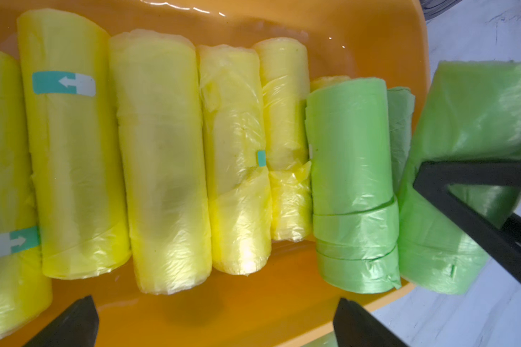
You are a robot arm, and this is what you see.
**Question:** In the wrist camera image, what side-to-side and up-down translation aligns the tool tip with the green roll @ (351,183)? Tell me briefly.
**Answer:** 73 millimeters right and 23 millimeters up, then it's aligned.

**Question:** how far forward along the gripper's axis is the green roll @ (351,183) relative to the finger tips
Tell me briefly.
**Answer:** Still 61 millimeters.

